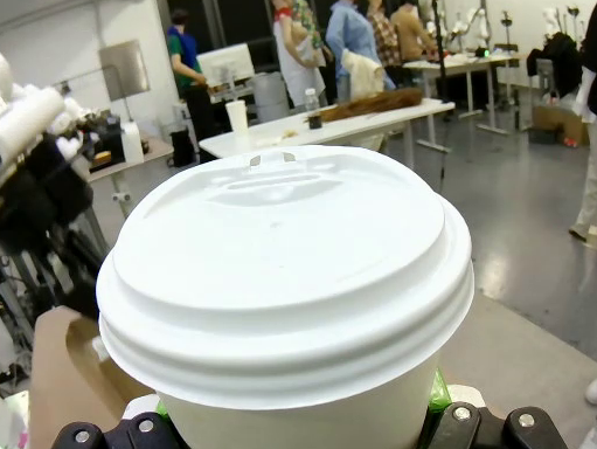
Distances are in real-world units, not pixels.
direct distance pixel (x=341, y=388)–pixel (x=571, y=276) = 96.0 inches
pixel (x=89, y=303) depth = 11.5 inches
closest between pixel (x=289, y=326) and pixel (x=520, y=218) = pixel (x=289, y=326)
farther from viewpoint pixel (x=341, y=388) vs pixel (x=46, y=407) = pixel (x=46, y=407)
